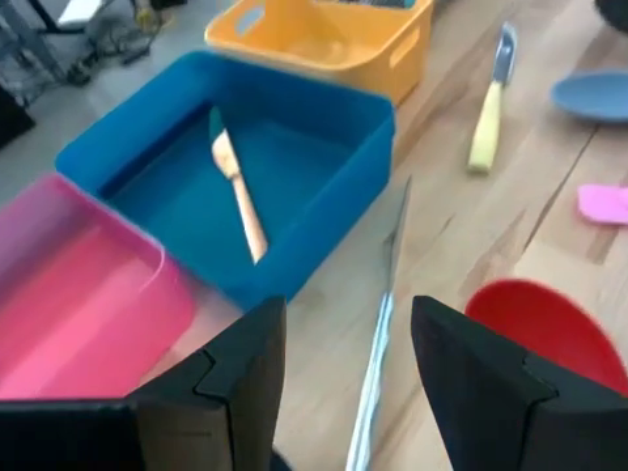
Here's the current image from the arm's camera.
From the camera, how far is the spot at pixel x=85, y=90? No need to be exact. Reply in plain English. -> The range from the camera to the spot at pixel x=85, y=90 is 2432 mm.
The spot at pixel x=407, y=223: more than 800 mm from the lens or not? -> no
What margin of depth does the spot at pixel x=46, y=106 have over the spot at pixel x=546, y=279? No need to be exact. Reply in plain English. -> The depth of the spot at pixel x=46, y=106 exceeds that of the spot at pixel x=546, y=279 by 2155 mm.
